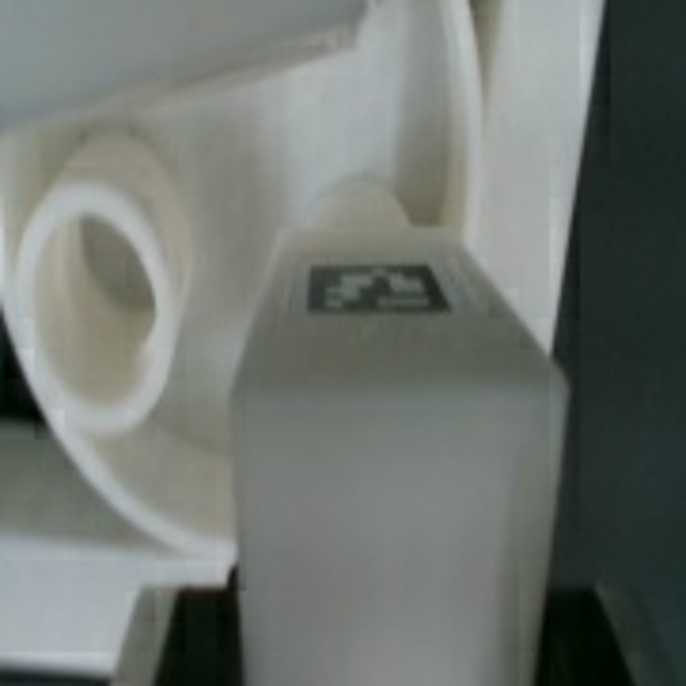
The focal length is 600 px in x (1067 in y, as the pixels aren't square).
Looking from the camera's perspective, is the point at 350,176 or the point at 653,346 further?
the point at 653,346

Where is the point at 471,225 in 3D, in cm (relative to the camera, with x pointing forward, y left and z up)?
(12.7, -2.7, 1.4)

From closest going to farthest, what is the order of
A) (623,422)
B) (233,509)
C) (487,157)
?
(487,157) → (233,509) → (623,422)

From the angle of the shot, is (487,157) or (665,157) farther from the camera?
(665,157)

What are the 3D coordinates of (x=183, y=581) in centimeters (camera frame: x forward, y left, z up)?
(14.5, 3.8, -3.2)

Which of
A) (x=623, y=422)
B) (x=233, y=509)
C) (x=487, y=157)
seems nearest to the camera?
(x=487, y=157)

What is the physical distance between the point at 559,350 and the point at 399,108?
0.204 feet

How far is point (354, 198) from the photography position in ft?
0.473

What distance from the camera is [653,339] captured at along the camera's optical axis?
167mm

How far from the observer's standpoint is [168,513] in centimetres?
14.1

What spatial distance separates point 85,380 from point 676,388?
157mm

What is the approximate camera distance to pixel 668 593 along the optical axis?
185mm

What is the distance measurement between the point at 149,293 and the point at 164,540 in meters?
0.035

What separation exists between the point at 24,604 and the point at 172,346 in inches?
2.05

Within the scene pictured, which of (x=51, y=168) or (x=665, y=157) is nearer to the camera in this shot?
(x=51, y=168)

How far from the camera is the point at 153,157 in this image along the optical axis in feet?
0.468

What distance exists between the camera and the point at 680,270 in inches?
6.42

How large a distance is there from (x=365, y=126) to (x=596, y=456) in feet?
0.291

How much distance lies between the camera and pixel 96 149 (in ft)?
0.448

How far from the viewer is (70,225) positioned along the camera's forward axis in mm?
139

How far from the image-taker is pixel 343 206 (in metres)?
0.144

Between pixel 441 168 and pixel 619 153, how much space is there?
0.051 meters

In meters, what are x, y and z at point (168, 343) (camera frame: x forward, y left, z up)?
(0.133, 0.039, 0.000)
